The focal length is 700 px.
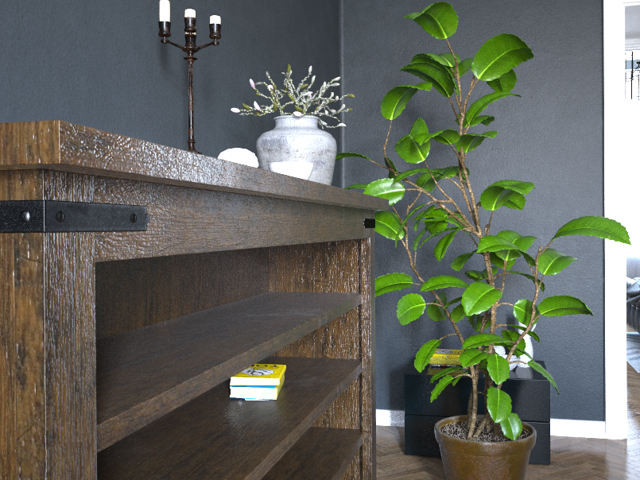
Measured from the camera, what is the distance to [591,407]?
358cm

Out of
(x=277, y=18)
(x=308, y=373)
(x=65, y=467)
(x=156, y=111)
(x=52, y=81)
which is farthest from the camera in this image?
(x=277, y=18)

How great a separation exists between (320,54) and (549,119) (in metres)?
1.22

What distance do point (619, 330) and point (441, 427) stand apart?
1271 millimetres

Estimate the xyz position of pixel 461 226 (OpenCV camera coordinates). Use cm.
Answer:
(53, -5, 261)

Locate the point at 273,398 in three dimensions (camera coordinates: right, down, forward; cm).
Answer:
(-12, 42, 189)

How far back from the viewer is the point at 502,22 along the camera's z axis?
12.0 feet

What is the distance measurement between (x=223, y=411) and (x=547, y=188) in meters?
2.42

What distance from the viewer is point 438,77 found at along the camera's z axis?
2677mm

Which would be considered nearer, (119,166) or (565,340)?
(119,166)

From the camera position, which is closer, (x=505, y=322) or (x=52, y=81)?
(x=52, y=81)

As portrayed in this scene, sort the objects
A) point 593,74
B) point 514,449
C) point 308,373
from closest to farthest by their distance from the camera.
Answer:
point 308,373, point 514,449, point 593,74

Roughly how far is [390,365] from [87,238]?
127 inches

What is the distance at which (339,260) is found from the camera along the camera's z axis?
2463 millimetres

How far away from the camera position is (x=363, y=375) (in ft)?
7.84

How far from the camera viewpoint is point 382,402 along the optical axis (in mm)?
3852

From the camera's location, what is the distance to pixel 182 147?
195cm

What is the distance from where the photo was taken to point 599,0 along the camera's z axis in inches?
139

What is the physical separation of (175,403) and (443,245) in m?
1.69

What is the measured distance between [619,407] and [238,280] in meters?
2.29

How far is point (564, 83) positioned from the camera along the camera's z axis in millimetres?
3585

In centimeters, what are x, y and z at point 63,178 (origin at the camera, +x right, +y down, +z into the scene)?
(-26, -6, 71)
